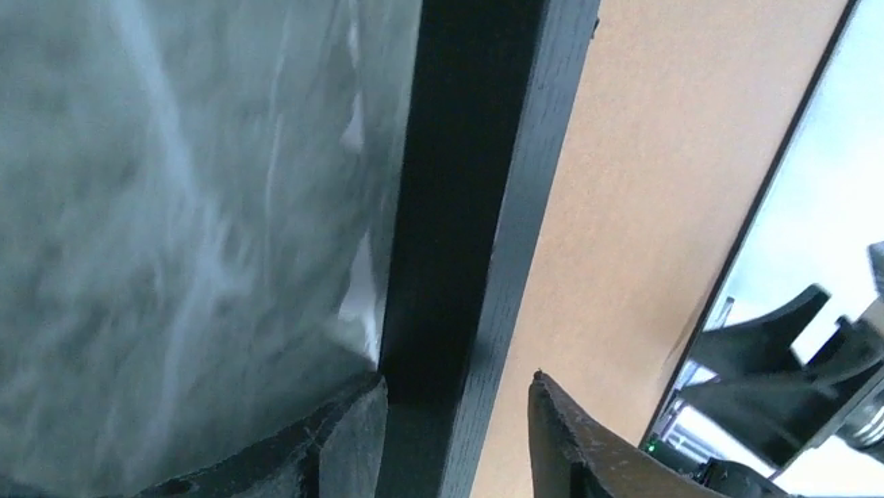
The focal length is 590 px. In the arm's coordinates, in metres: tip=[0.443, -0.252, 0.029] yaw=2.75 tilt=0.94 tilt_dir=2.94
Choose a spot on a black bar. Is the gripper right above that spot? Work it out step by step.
Black bar: pixel (504, 31)
Spot straight below the gripper: (452, 380)
Offset right in the image ≈ 0.014 m
Offset up in the image ≈ 0.081 m
Image right, in the arm's axes = (cos(yaw), sin(yaw)) = (cos(2.75), sin(2.75)) = (-0.924, 0.382)
Image up, in the arm's axes = (-sin(yaw), cos(yaw)) = (-0.382, -0.924)
Move = offset right * image right + offset up * image up = 0.014 * (-0.924, 0.382) + 0.081 * (-0.382, -0.924) = (-0.044, -0.069) m
Target = tip + move = (0.443, -0.252) + (-0.044, -0.069) = (0.399, -0.321) m
Length of the move = sqrt((-0.044)^2 + (-0.069)^2) = 0.082 m
Lined up (within 0.02 m)? 0.082 >= 0.02, so no
